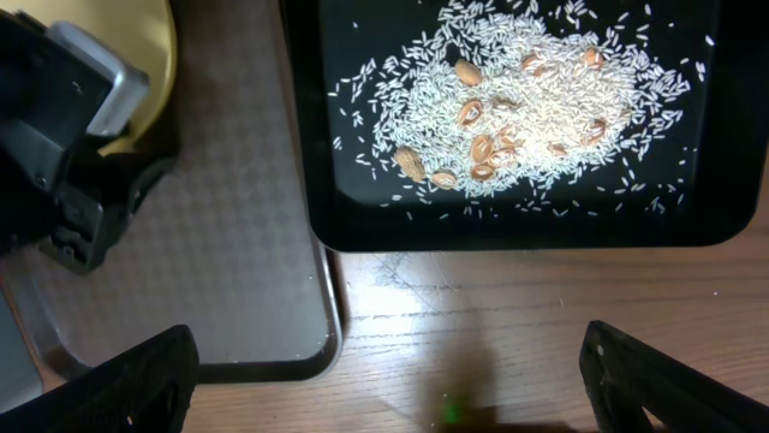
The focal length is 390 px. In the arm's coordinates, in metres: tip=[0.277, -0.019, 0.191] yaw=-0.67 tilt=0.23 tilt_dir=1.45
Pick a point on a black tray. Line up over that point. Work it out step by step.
Black tray: pixel (722, 128)
Going straight down, the gripper lands at: (415, 197)
Error right in the image ≈ 0.192 m
Error up in the image ≈ 0.053 m
Image right, in the arm's axes = (cos(yaw), sin(yaw)) = (cos(-0.67), sin(-0.67)) = (0.784, -0.621)
Image up, in the arm's axes = (-sin(yaw), cos(yaw)) = (0.621, 0.784)
Move = error right · image right + error up · image up = 0.192 · (0.784, -0.621) + 0.053 · (0.621, 0.784) = (0.183, -0.078) m
Target = tip + move = (0.277, -0.019) + (0.183, -0.078) = (0.460, -0.097) m
Length of the move = √(0.183² + (-0.078)²) = 0.199 m
Lined up to begin with (within 0.02 m)? 0.199 ≥ 0.02, so no
